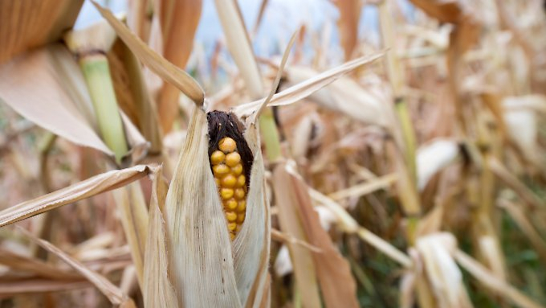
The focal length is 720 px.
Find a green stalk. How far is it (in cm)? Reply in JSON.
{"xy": [104, 102], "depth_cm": 60.8}
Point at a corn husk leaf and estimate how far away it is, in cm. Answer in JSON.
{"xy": [307, 85], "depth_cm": 56.5}
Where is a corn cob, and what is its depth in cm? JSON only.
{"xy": [230, 167], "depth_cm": 53.8}
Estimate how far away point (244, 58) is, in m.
0.718
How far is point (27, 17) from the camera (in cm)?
61.0
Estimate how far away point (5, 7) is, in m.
0.603
